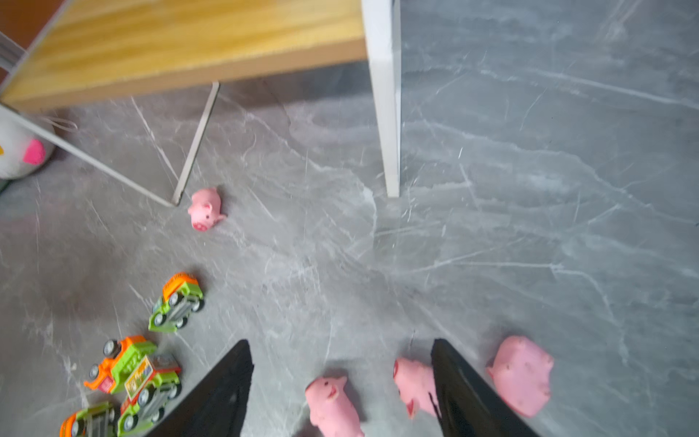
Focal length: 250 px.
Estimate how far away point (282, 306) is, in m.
0.243
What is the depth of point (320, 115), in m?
0.324
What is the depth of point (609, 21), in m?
0.277
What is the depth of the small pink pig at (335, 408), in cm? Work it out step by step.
Real span ≈ 3.2 cm
Endpoints: (310, 416), (351, 404)
Span in pixels = √((351 − 310)² + (416 − 404)²) = 43 px
Distance from the camera = focal length × real span / span in pixels = 250 × 3.2 / 43 = 18.6 cm
